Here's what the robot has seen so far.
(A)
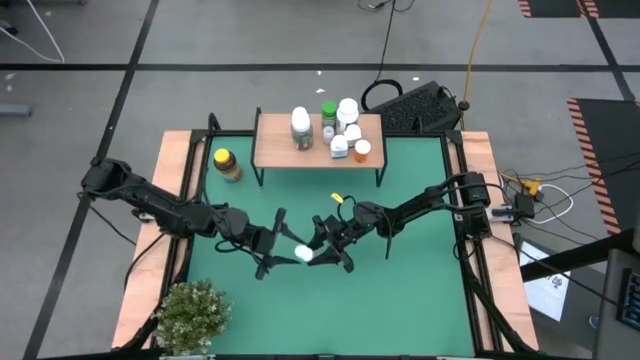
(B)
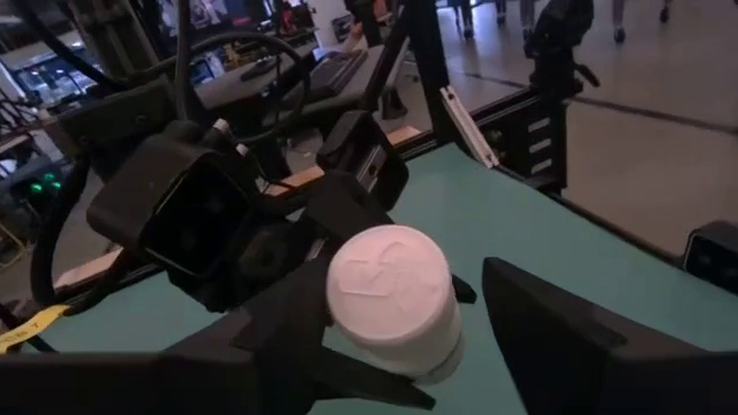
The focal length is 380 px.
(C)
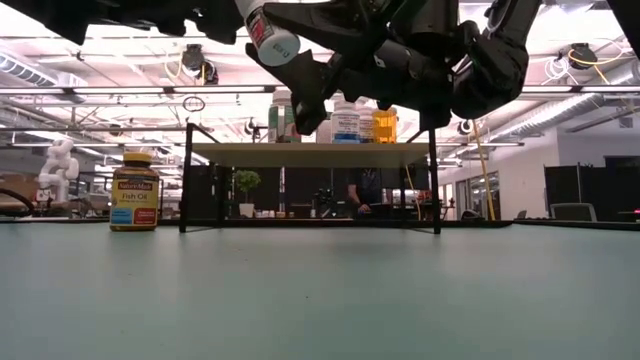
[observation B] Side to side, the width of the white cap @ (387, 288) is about 3.2 centimeters.
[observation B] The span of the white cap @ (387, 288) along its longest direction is 4.5 centimeters.
